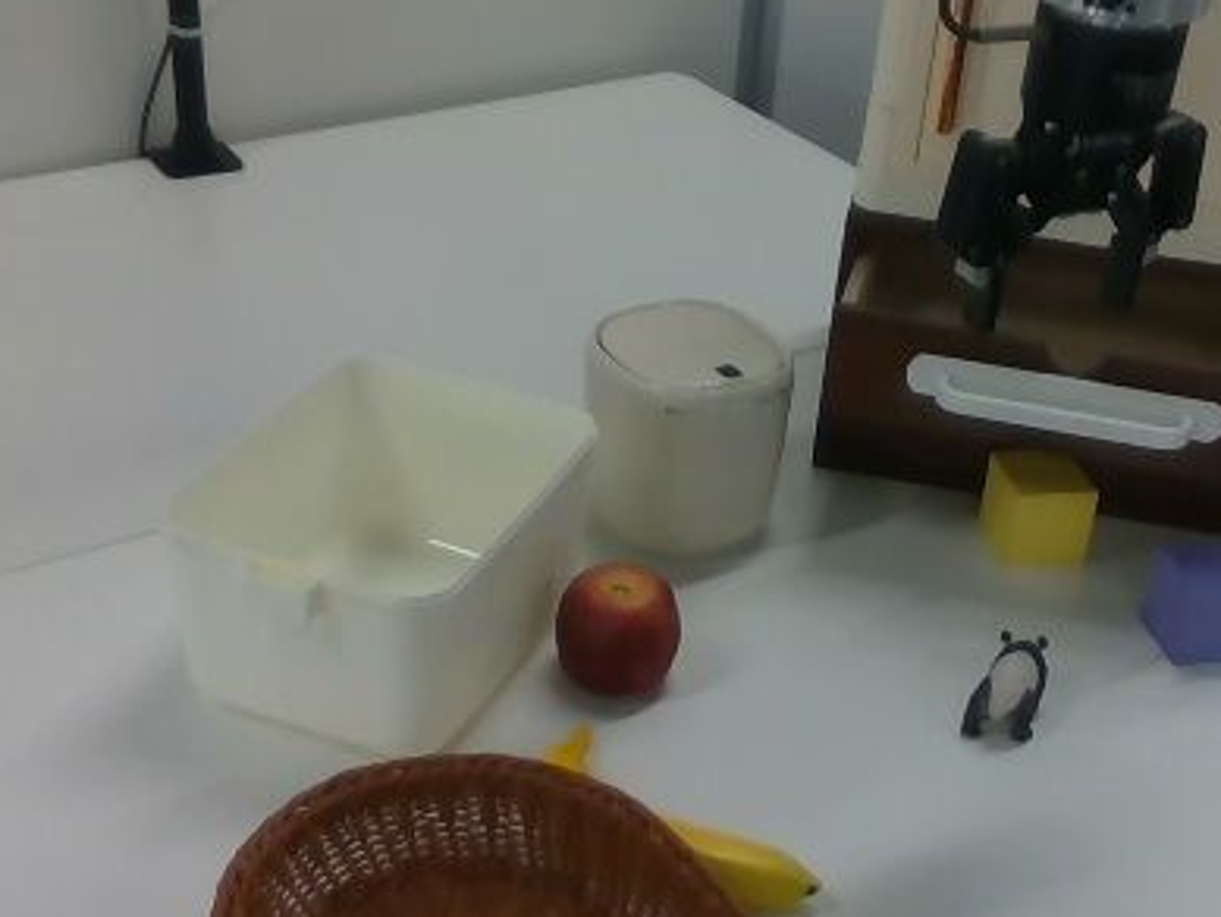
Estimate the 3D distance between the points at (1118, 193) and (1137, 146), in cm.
2.5
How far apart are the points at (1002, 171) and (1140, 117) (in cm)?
7.0
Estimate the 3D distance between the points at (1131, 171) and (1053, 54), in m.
0.081
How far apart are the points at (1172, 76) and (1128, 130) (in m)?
0.033
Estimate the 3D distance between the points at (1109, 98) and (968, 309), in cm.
13.0
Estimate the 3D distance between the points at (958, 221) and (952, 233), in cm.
0.9
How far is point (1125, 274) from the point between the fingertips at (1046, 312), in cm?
4.8
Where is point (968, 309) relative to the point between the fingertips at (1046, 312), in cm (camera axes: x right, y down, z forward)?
-4.6, 0.2, -3.3
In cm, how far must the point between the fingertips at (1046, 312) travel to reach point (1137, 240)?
6.0
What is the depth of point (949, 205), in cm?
96.0
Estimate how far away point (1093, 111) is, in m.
0.923
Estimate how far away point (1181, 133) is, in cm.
98.8
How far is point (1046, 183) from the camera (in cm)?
95.7
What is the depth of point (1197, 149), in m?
0.992
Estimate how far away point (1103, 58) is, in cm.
91.0
